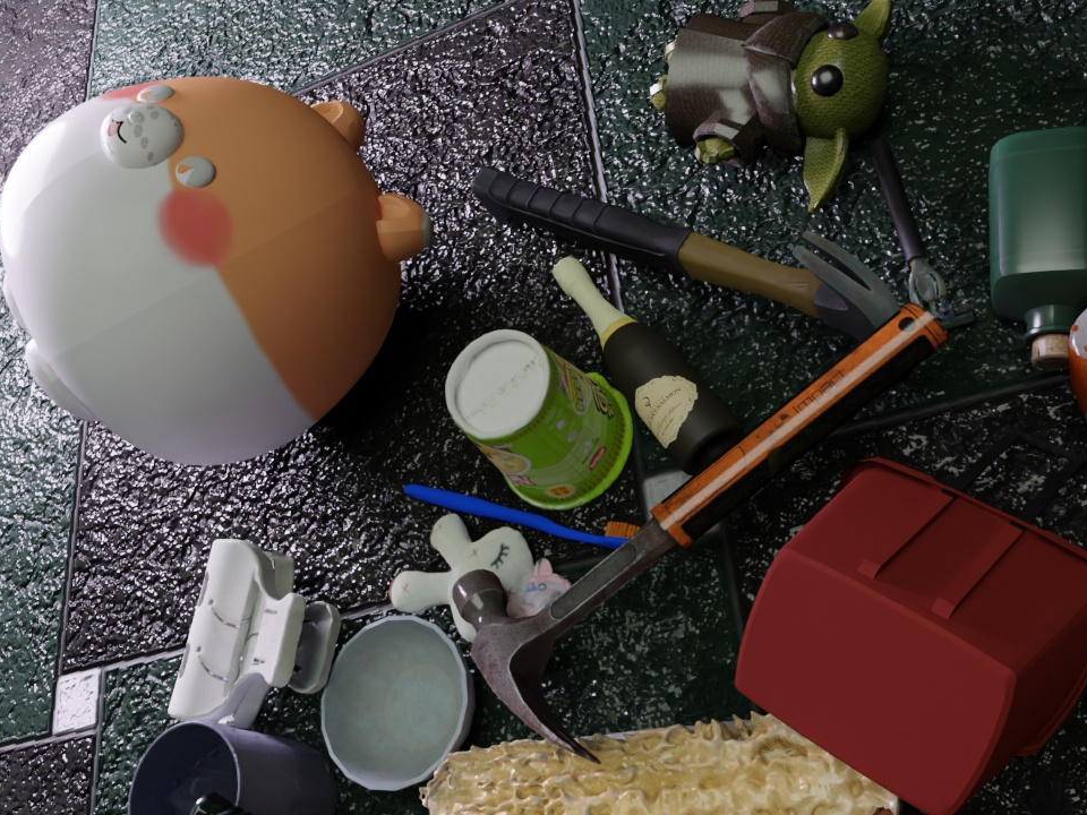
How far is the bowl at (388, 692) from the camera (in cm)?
66.2
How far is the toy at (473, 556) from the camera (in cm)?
67.2
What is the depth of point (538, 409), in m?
0.611
